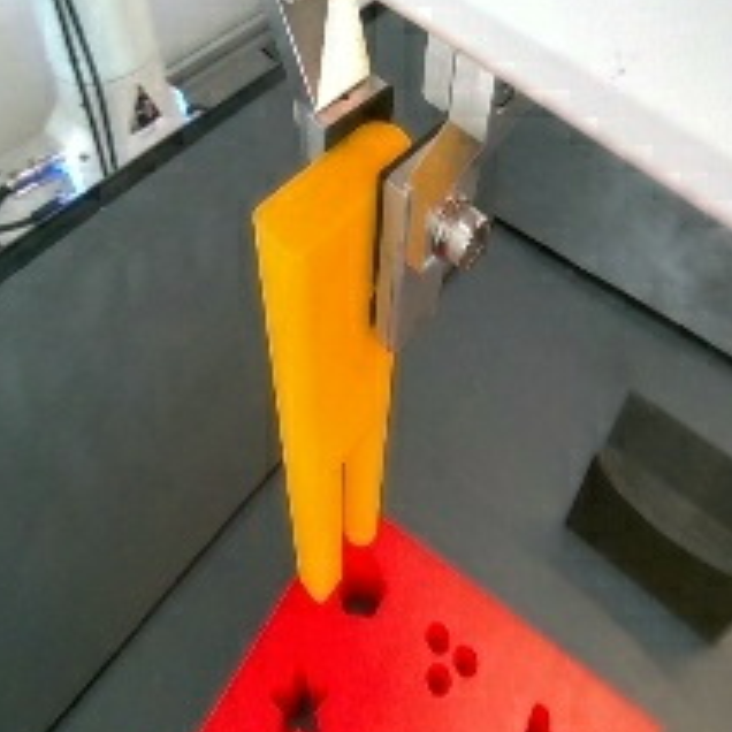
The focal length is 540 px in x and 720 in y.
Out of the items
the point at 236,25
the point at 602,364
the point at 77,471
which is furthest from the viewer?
the point at 236,25

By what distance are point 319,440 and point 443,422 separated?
0.350 m

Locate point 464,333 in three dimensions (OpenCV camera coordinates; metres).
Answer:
(0.100, -0.025, 0.563)

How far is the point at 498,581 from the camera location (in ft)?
1.391

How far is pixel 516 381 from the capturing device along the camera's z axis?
0.531 meters

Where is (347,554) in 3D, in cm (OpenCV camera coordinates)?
(-1.4, 10.0, 37.8)

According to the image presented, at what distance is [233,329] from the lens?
45.2cm

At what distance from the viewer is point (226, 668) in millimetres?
385

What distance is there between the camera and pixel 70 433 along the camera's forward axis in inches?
14.80

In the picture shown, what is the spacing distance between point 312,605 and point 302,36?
0.983ft

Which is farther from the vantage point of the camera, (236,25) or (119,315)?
(236,25)

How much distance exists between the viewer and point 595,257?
1.960 ft

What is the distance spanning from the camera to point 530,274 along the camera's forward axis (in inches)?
24.02

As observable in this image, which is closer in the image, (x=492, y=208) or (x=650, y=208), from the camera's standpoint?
(x=650, y=208)

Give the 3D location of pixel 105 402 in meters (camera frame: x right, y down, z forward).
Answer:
(-0.194, 0.020, 0.391)

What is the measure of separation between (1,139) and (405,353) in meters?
0.649

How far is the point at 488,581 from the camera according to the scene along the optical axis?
42.4cm

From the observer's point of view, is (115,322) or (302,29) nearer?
(302,29)

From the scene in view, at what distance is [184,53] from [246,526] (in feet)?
2.598

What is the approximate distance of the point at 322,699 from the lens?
34.0 centimetres

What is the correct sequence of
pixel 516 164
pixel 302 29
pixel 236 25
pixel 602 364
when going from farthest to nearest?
1. pixel 236 25
2. pixel 516 164
3. pixel 602 364
4. pixel 302 29

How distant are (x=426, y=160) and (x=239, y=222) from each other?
1.218 feet

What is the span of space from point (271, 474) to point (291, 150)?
22.0 cm
